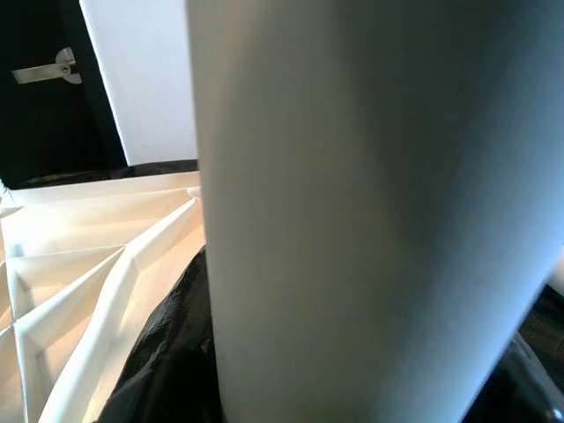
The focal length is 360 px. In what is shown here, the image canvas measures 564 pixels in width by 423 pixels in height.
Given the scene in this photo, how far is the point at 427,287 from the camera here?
0.05 meters

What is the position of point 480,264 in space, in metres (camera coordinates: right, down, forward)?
(0.028, 0.008, 0.049)

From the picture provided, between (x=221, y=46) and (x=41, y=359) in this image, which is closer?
(x=221, y=46)

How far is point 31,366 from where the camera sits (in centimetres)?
21.8

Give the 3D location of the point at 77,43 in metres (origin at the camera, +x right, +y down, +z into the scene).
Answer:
(-0.322, -0.258, 0.564)

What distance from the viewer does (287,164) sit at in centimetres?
4.7

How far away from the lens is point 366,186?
4.5cm

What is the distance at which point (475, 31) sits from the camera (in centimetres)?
3.9

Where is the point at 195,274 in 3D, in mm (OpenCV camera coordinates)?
(-18, 15, 76)

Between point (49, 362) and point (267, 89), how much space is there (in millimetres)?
255

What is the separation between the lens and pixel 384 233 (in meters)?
0.05

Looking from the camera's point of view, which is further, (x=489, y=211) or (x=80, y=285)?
(x=80, y=285)

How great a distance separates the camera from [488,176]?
44mm

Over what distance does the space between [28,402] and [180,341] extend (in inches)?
7.92

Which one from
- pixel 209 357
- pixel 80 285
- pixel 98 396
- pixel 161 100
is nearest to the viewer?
pixel 209 357

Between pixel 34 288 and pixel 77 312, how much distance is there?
59mm

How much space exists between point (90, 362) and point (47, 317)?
0.204ft

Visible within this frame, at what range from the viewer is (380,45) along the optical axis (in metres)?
0.04

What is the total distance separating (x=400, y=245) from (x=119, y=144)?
65.4 cm

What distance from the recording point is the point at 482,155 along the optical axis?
43 millimetres

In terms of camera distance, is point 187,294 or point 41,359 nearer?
point 187,294

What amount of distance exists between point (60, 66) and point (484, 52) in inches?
31.20

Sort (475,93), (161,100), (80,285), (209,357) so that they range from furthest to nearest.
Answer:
(161,100), (80,285), (209,357), (475,93)
